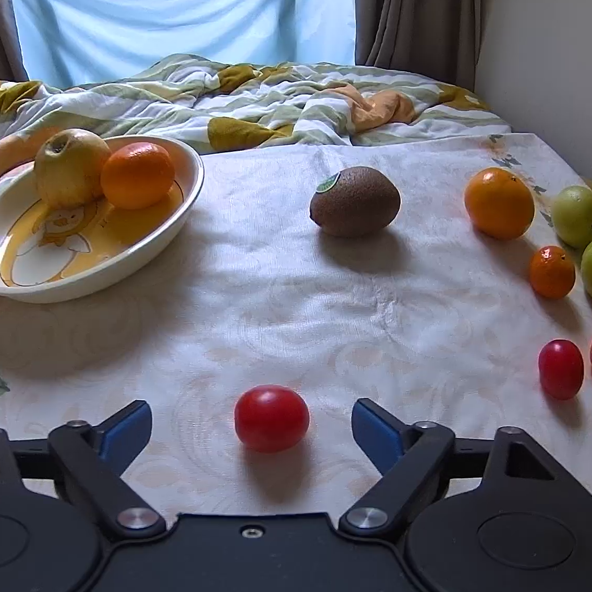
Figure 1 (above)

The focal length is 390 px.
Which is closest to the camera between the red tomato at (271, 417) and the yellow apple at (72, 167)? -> the red tomato
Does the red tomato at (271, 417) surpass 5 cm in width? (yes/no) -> no
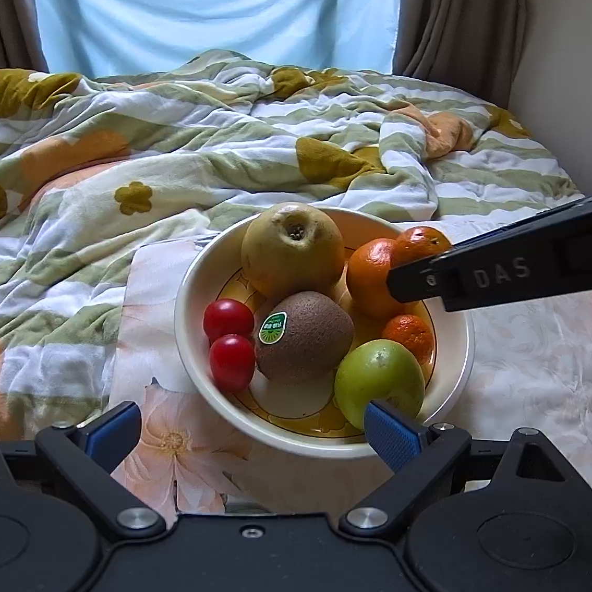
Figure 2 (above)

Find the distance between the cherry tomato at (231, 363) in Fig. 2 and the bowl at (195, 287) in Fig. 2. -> about 6.4 cm
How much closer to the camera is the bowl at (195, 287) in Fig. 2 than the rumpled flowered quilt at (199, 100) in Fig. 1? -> 67.3 cm
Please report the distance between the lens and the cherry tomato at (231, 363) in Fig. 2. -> about 22.1 cm
